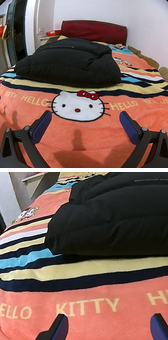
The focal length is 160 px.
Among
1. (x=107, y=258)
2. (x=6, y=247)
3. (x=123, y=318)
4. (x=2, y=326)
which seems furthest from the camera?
(x=6, y=247)

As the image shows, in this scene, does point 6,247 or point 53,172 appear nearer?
point 6,247

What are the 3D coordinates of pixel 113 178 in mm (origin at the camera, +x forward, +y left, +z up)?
(366, -68, 200)

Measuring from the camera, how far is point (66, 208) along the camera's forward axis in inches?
13.62

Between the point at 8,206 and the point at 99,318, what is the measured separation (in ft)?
4.918

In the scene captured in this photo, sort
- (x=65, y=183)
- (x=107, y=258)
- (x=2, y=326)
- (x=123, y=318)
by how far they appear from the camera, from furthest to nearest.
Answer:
(x=65, y=183)
(x=107, y=258)
(x=2, y=326)
(x=123, y=318)

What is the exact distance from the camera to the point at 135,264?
0.288 meters

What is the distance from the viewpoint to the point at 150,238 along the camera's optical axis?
0.271 m

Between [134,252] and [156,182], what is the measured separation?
166 millimetres

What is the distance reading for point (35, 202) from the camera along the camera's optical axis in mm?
1012

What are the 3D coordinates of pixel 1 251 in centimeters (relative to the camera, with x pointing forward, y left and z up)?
(53.2, 30.7, 2.4)

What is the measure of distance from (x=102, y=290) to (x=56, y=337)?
0.163 metres

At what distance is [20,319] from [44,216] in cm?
53.1

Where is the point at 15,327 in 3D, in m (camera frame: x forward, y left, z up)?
(0.229, 0.118, -0.113)

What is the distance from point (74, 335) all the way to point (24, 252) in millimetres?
340

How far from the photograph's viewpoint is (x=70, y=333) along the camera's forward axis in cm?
19.4

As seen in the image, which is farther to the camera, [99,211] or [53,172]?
[53,172]

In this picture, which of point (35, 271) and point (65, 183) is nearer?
point (35, 271)

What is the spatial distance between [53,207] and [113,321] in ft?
2.260

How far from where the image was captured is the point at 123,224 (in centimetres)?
27.4

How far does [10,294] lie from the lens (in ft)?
0.965

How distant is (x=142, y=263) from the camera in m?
0.289

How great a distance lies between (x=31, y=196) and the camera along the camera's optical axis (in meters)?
1.517
